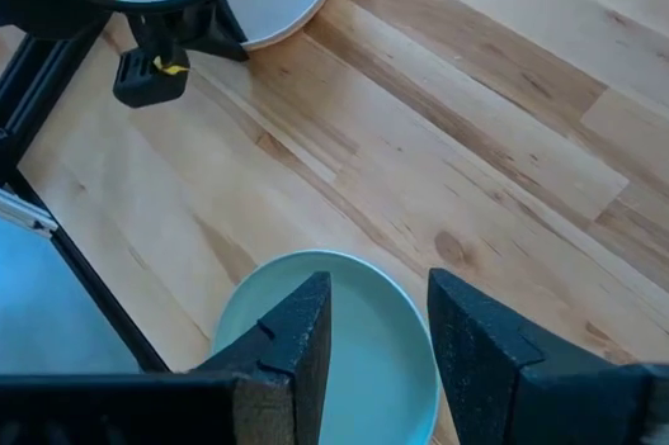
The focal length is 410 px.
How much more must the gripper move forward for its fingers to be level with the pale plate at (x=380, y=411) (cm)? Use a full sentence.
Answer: Projected onto the approach axis, the distance from the fingertips to the pale plate at (x=380, y=411) comes to 14.2cm.
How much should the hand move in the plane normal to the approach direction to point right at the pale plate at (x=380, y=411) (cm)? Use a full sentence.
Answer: Aligning the claw with the pale plate at (x=380, y=411) in the gripper's own frame takes 1.8cm right and 19.1cm down.
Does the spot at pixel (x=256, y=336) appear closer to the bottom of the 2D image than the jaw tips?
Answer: Yes.
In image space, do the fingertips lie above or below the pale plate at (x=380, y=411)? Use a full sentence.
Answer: In the 2D image, the fingertips are above the pale plate at (x=380, y=411).
